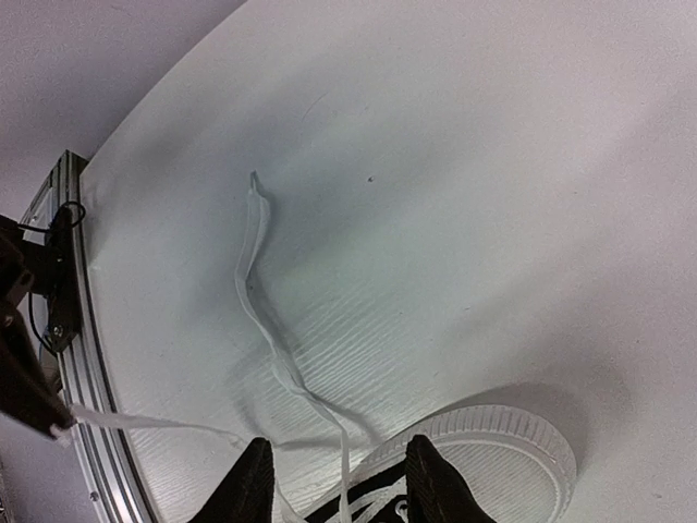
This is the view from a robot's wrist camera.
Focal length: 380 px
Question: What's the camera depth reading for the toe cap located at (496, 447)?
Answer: 15.1 centimeters

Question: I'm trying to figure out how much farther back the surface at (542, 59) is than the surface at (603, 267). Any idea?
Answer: 4.1 centimeters

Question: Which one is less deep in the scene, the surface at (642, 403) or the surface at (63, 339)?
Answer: the surface at (642, 403)

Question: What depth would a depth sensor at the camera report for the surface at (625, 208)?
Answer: 18.1 centimeters

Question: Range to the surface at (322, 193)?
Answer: 27.1 centimeters

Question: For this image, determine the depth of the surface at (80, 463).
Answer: 31.8 centimeters

